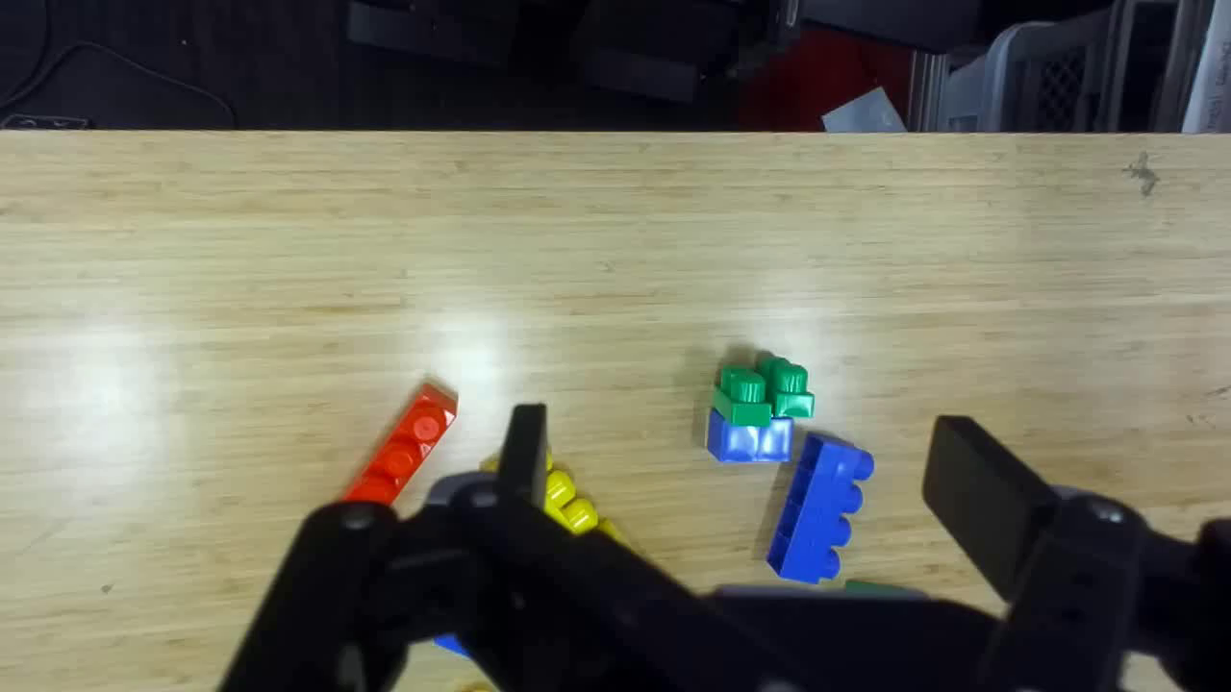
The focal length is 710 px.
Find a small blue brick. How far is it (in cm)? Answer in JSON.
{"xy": [835, 464], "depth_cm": 59.6}
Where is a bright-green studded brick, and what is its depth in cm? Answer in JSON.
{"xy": [741, 405], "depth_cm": 54.4}
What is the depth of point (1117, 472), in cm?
69.5
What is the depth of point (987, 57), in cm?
124.5
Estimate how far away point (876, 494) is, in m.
0.652
